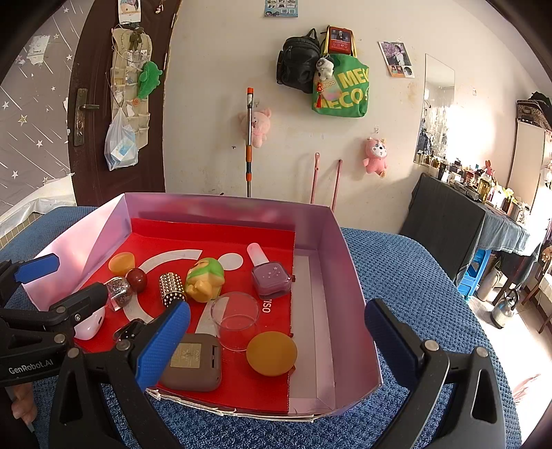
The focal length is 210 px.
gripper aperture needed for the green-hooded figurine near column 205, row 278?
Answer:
0.036m
